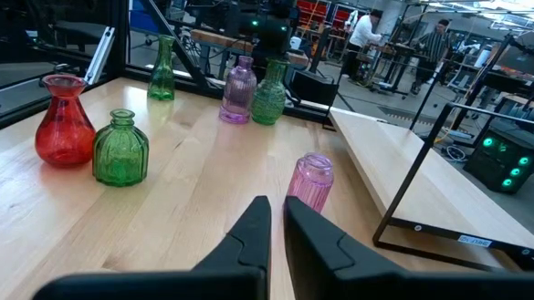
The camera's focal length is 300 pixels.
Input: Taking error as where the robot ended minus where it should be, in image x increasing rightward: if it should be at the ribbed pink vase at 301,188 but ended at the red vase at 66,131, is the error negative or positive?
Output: negative
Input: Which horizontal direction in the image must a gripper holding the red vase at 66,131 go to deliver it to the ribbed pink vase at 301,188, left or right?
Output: right
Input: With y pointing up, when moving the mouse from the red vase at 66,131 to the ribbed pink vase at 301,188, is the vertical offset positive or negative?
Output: negative
